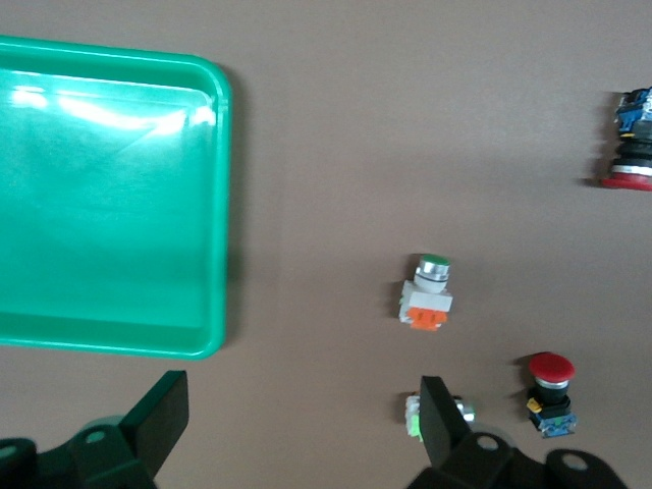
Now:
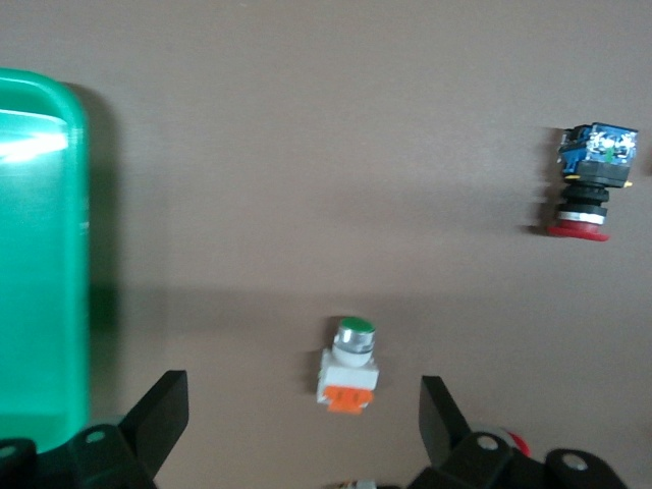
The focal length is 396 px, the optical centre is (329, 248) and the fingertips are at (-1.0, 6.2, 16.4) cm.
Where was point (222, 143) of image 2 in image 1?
[329, 110]
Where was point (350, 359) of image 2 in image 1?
[430, 286]
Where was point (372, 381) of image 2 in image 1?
[447, 305]
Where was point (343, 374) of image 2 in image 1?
[424, 298]
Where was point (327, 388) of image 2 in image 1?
[410, 309]
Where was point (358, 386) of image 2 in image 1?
[435, 309]
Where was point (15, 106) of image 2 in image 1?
[176, 82]
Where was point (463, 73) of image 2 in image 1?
[534, 45]
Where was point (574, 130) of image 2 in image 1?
[631, 94]
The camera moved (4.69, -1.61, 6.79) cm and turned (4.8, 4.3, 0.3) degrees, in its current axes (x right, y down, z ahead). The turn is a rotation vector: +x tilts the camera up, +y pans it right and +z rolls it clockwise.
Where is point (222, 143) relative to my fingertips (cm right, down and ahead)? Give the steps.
Same point in image 1: (329, 110)
Lens distortion: small
With the camera's turn undone = (329, 110) rotated by (-4.8, -4.3, -0.3) degrees = (299, 146)
Parallax in x = 299 - 222 = 77 px
Pixels from centre = 299 - 329 = -30 px
Depth = (focal length × move right - pixels from centre × move ahead) / parallax = (396 × 4.69 - (-30) × 6.79) / 77 = (1857.24 - (-203.7)) / 77 = 2060.94 / 77 = 26.8 cm
Right of the camera = (x - centre x) × depth / focal length = (222 - 329) × 26.8 / 396 = -7.2 cm
Down from the camera = (y - centre y) × depth / focal length = (143 - 248) × 26.8 / 396 = -7.1 cm
Offset = (right, down, depth) - fingertips = (-7.2, -7.1, 26.8) - (-1.0, 6.2, 16.4) = (-6.2, -13.3, 10.4) cm
Would closing now pinch that exact spot? no
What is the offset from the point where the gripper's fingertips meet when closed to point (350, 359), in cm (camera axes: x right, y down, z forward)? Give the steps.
Same point in image 1: (430, 286)
Lens distortion: small
With the camera's turn undone = (430, 286) rotated by (-4.8, -4.3, -0.3) degrees = (400, 318)
Parallax in x = 400 - 350 = 50 px
Pixels from centre = 400 - 329 = 71 px
Depth = (focal length × move right - pixels from centre × move ahead) / parallax = (396 × 4.69 - 71 × 6.79) / 50 = (1857.24 - 482.09) / 50 = 1375.15 / 50 = 27.5 cm
Right of the camera = (x - centre x) × depth / focal length = (350 - 329) × 27.5 / 396 = 1.5 cm
Down from the camera = (y - centre y) × depth / focal length = (359 - 248) × 27.5 / 396 = 7.7 cm
Offset = (right, down, depth) - fingertips = (1.5, 7.7, 27.5) - (-1.0, 6.2, 16.4) = (2.5, 1.5, 11.1) cm
Would closing now pinch that exact spot? no
